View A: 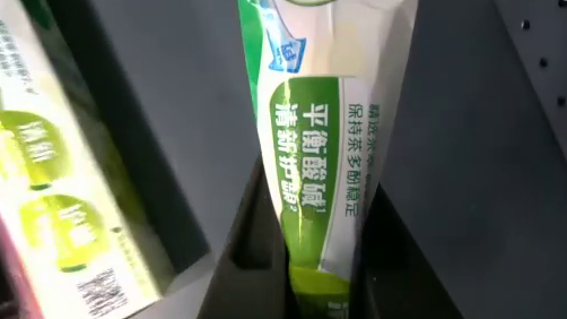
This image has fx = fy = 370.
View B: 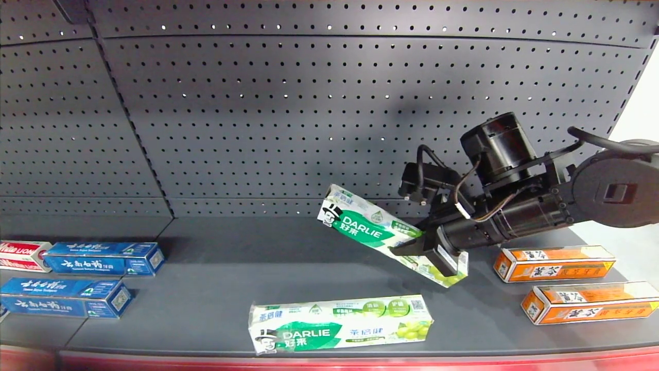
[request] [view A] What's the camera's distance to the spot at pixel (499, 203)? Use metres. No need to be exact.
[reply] 0.23 m.
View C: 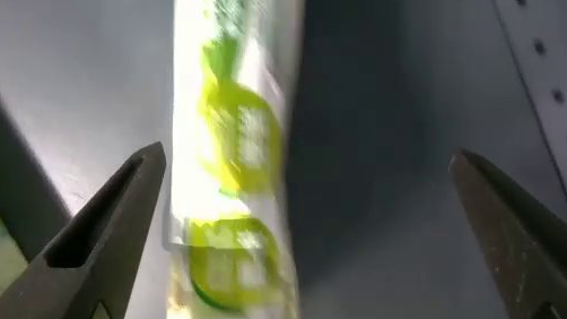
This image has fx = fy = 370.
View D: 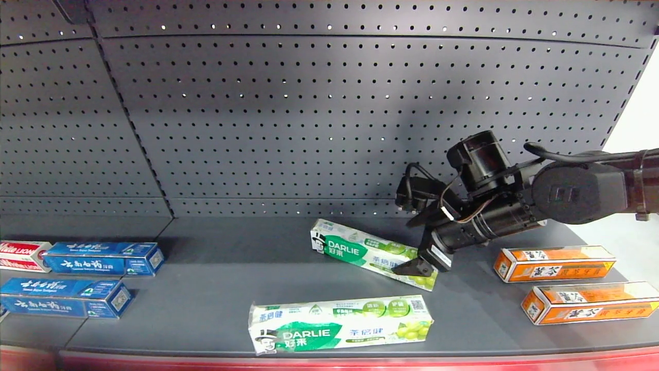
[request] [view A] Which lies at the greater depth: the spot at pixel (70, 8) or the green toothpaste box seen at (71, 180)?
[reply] The spot at pixel (70, 8).
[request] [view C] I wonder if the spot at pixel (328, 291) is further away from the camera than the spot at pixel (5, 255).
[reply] Yes.
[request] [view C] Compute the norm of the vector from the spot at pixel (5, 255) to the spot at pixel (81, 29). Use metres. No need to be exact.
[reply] 0.09 m.
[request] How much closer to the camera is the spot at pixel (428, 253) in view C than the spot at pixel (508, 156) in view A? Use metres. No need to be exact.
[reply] 0.04 m.
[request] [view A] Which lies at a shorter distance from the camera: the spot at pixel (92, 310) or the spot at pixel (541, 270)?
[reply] The spot at pixel (92, 310).
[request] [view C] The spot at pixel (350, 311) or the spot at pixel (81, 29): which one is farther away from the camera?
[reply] The spot at pixel (350, 311).
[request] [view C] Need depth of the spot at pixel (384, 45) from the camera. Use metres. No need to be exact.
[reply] 0.19 m.
